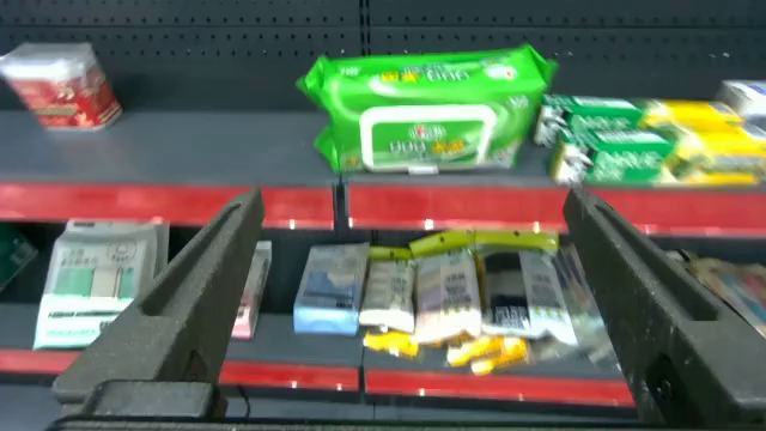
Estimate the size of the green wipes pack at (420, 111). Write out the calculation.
Real size ≈ 18.0 cm
Edge pixels: (330, 117), (538, 105)
Size in the image = √((538 - 330)² + (117 - 105)²) = 208 px
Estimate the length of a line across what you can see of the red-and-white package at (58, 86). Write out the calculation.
Real size ≈ 9.9 cm
Edge pixels: (25, 103), (99, 67)
Size in the image = √((99 - 25)² + (103 - 67)²) = 82 px
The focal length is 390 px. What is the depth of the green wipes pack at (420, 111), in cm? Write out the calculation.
Distance from the camera = focal length × real size / size in the image = 390 × 18.0 / 208 = 33.8 cm
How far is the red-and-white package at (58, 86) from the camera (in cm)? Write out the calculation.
Distance from the camera = focal length × real size / size in the image = 390 × 9.9 / 82 = 47.1 cm
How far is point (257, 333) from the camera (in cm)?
74.8
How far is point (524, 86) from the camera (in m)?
0.321
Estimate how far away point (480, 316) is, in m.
0.666
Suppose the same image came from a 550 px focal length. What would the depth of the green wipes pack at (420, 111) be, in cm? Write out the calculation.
Distance from the camera = focal length × real size / size in the image = 550 × 18.0 / 208 = 47.6 cm
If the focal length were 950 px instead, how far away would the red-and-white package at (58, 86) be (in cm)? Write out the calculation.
Distance from the camera = focal length × real size / size in the image = 950 × 9.9 / 82 = 114.7 cm
